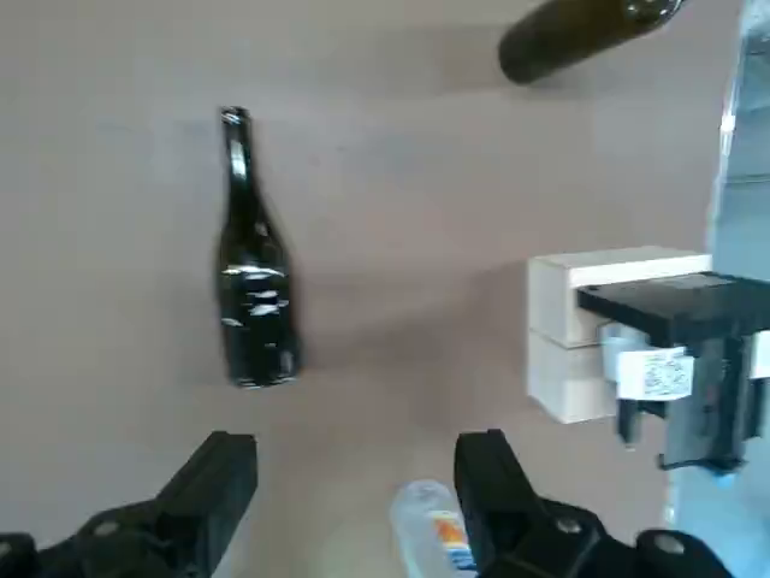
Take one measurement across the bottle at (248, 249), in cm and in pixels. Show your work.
Real size ~ 29.1 cm
Edges: (229, 108), (267, 386)
Size in pixels = sqrt((267 - 229)**2 + (386 - 108)**2) = 281 px
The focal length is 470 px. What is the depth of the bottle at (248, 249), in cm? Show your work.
Depth = focal length * real size / size in pixels = 470 * 29.1 / 281 = 48.7 cm
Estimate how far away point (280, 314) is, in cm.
49.6
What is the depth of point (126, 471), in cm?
57.3
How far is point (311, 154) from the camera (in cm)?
54.1
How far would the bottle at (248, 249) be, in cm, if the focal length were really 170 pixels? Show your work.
Depth = focal length * real size / size in pixels = 170 * 29.1 / 281 = 17.6 cm
